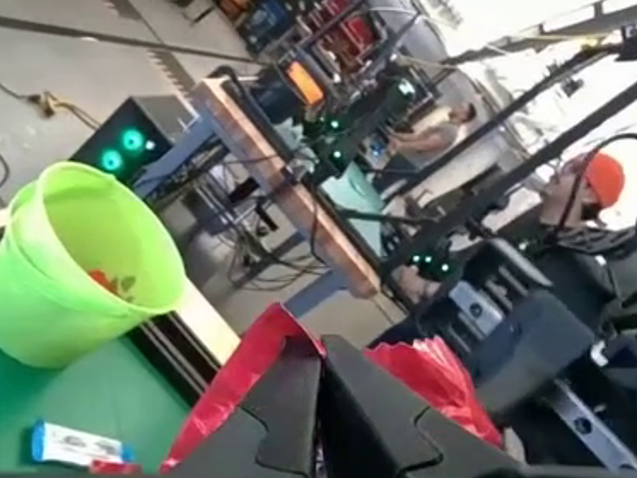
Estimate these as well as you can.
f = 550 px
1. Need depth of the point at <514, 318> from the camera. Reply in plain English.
Looking through the camera, the point at <514, 318> is about 8.7in away.
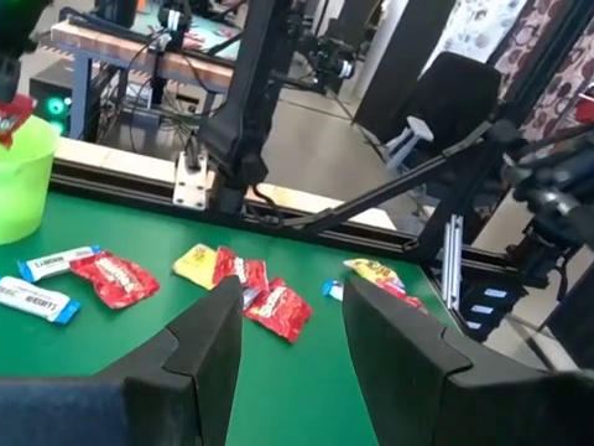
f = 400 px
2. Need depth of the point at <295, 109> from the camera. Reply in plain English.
Looking through the camera, the point at <295, 109> is about 170.3in away.
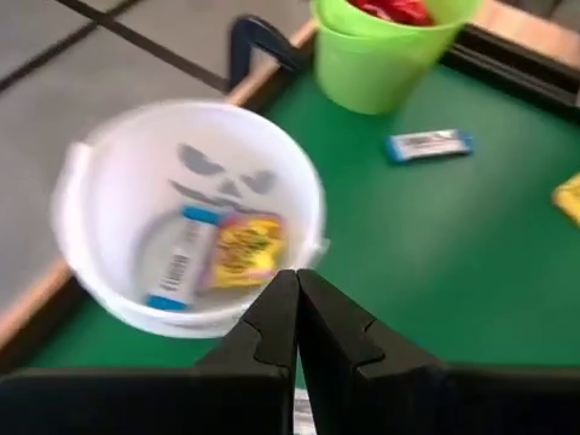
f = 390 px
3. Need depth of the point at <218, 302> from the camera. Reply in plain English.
Looking through the camera, the point at <218, 302> is about 11.7in away.
